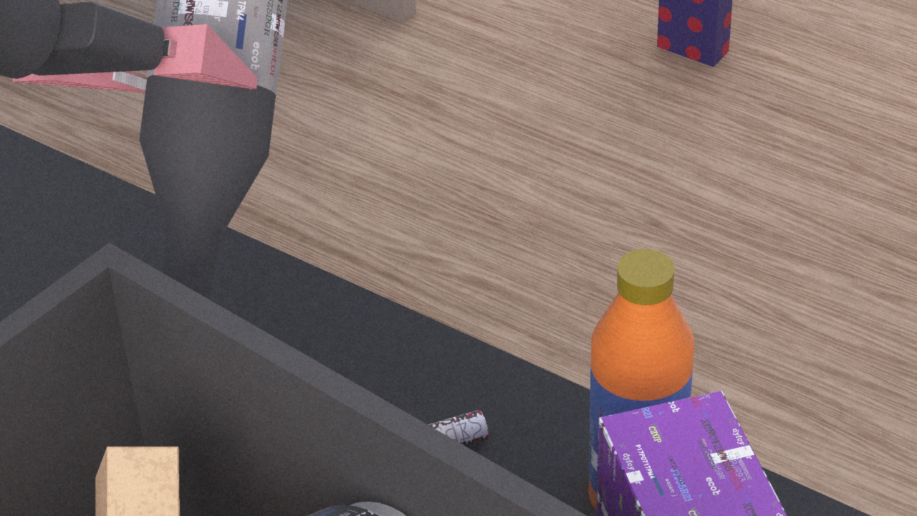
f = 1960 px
**How far does the camera sit from the spot at (516,165)? I need it in m.**
about 2.68 meters

**Checking: how far is the bottle seen at (210,132) from my camera right now? I need it in m.**
about 1.11 meters

**Say how far the spot at (647,370) is from the bottle seen at (210,132). I need it in m.**
about 0.28 meters

**Pick the nearer of the spot at (219,259) and the spot at (852,6).**
the spot at (219,259)

**Give me the depth of the spot at (775,423). I need it in m.**
about 2.30 meters

**Find the distance between the spot at (647,370) and the camera. I need it in m.**
about 1.04 meters

**Depth reading at the spot at (223,173)? I need it in m.**
about 1.12 meters

